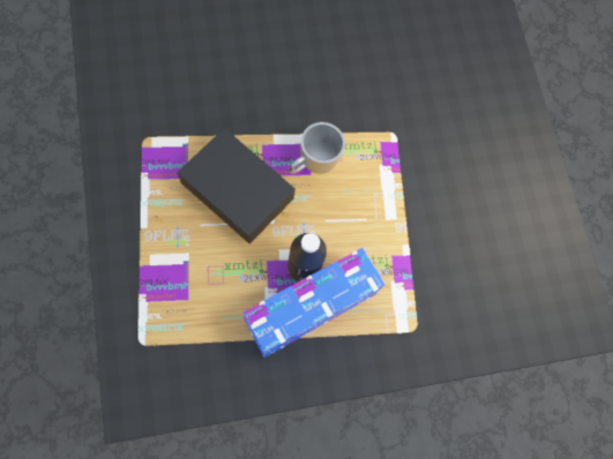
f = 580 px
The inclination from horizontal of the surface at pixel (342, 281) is 0°.
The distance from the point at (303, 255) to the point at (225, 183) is 239 millimeters.
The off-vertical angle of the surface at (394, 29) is 90°.
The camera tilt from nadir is 18°.
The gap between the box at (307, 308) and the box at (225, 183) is 131 millimeters.
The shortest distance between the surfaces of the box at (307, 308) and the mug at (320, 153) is 192 millimeters.
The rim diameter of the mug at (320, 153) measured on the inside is 80 millimeters.
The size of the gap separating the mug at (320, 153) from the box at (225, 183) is 25 millimeters.
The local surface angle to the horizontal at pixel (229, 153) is 0°.
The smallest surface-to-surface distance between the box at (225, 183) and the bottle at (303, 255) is 78 millimeters.
